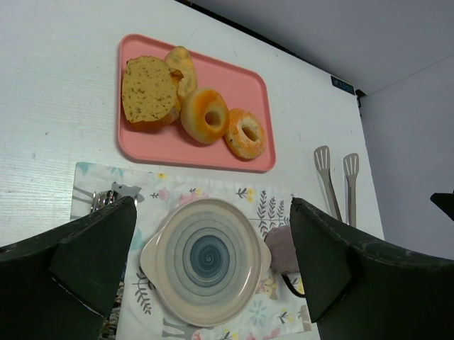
find the forward offset of the bread located at x=147, y=91 from the fingertips along the approach axis
Use centimeters. Digits only.
Answer: 27
Robot, is the round striped plate located at x=206, y=258 under 56 centimetres from your finger tips? Answer yes or no.
Answer: yes
Is the bread located at x=147, y=91 on the left or right of the gripper as seen in the photo?
Answer: left
